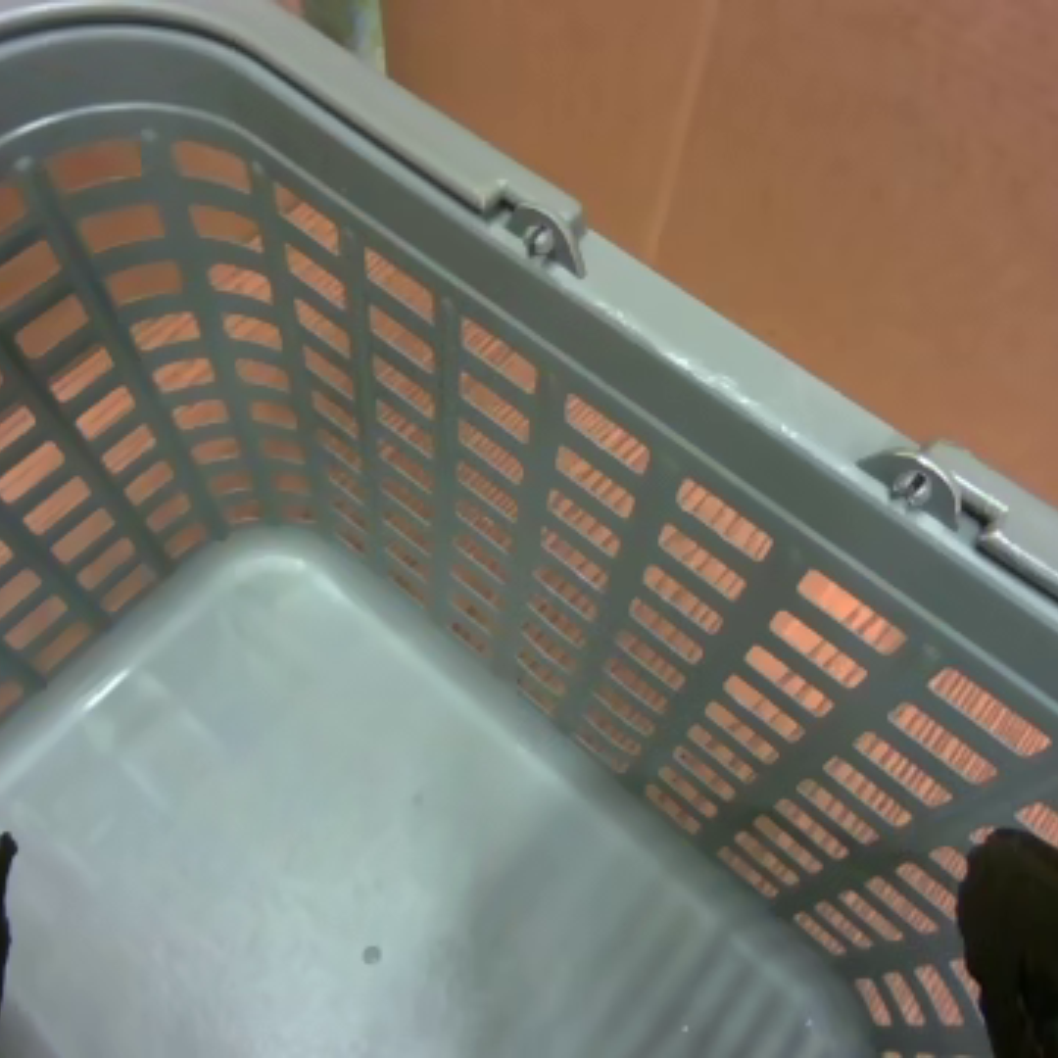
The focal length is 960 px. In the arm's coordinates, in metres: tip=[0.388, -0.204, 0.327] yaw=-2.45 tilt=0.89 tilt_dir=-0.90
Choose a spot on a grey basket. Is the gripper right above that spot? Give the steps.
Grey basket: pixel (756, 383)
Spot straight below the gripper: (485, 972)
Offset right in the image ≈ 0.056 m
Offset up in the image ≈ 0.112 m
Image right, in the arm's axes = (cos(yaw), sin(yaw)) = (cos(-2.45), sin(-2.45)) = (-0.770, -0.638)
Image up, in the arm's axes = (-sin(yaw), cos(yaw)) = (0.638, -0.770)
Move = offset right · image right + offset up · image up = 0.056 · (-0.770, -0.638) + 0.112 · (0.638, -0.770) = (0.028, -0.122) m
Goal = tip + move = (0.388, -0.204) + (0.028, -0.122) = (0.416, -0.326) m
Length of the move = √(0.028² + (-0.122)²) = 0.125 m
Lined up (within 0.02 m)? 0.125 ≥ 0.02, so no
